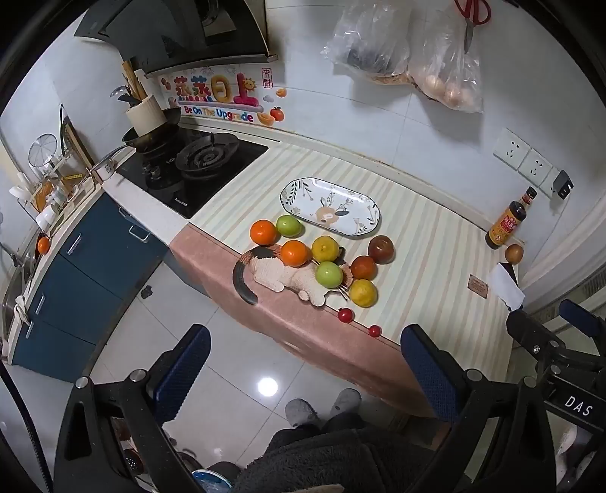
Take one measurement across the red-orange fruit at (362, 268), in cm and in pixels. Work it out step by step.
Physical size ≈ 6.1 cm
Opposite edges: (349, 268), (377, 268)
Apparent size = 377 - 349 = 28 px
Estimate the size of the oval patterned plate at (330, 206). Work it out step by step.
Physical size ≈ 28.5 cm
Opposite edges: (283, 188), (379, 225)
Apparent size = sqrt((379 - 283)^2 + (225 - 188)^2) = 103 px
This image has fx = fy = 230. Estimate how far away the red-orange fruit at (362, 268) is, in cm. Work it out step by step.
Depth = focal length * physical size / apparent size = 230 * 6.1 / 28 = 50.1 cm
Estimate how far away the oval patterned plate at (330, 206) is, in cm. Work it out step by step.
Depth = focal length * physical size / apparent size = 230 * 28.5 / 103 = 63.6 cm
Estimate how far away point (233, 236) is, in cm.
59.5
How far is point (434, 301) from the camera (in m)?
0.496
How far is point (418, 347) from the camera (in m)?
0.093
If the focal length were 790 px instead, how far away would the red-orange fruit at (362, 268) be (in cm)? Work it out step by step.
Depth = focal length * physical size / apparent size = 790 * 6.1 / 28 = 172.1 cm
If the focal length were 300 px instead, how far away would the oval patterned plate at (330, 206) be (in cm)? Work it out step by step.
Depth = focal length * physical size / apparent size = 300 * 28.5 / 103 = 83.0 cm
